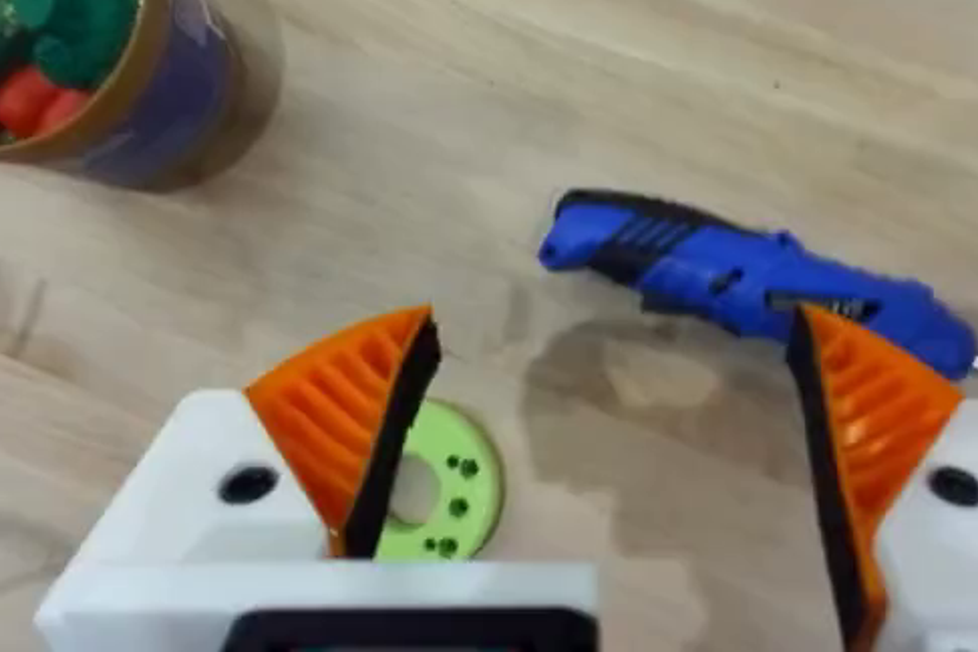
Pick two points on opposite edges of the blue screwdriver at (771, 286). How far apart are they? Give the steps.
Actual size ≈ 18.7 cm
Edges: (549, 226), (977, 342)
Size in pixels = sqrt((977 - 549)^2 + (342 - 226)^2) = 443 px
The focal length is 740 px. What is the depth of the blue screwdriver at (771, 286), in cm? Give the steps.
Depth = focal length * actual size / size in pixels = 740 * 18.7 / 443 = 31.2 cm
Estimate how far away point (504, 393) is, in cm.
37.9
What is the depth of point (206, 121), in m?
0.382
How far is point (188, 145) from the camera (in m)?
0.382
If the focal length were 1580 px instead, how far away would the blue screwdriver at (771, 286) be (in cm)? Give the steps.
Depth = focal length * actual size / size in pixels = 1580 * 18.7 / 443 = 66.7 cm
